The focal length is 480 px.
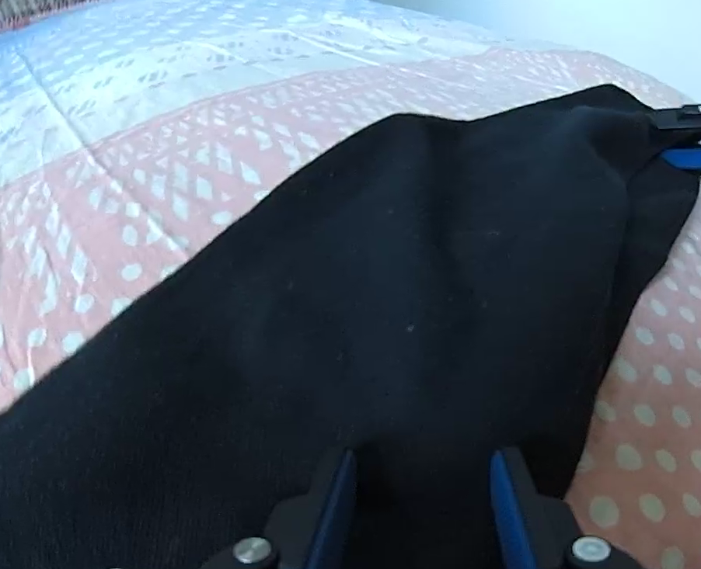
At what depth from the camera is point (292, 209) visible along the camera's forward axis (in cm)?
19.4

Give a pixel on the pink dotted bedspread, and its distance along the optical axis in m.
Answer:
[127,137], 0.291 m

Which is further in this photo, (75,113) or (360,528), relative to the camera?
(75,113)

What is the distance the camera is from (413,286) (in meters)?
0.162

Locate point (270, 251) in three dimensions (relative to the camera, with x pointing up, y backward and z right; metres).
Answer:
(0.013, -0.180, -0.031)

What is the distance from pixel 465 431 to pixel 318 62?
418 mm

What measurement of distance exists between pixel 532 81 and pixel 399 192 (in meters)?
0.370

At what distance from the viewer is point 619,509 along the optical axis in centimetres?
11.6

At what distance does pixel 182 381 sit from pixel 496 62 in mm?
538

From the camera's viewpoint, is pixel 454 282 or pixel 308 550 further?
pixel 454 282

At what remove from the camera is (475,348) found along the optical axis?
146 millimetres

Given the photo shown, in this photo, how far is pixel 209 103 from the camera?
1.103 feet

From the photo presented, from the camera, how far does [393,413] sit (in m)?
0.130

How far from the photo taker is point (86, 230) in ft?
0.689

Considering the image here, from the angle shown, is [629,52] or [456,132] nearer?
[456,132]

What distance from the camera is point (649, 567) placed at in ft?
0.332

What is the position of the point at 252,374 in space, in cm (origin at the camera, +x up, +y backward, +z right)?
(-2.6, -13.9, -3.0)

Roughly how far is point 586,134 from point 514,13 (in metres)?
1.553
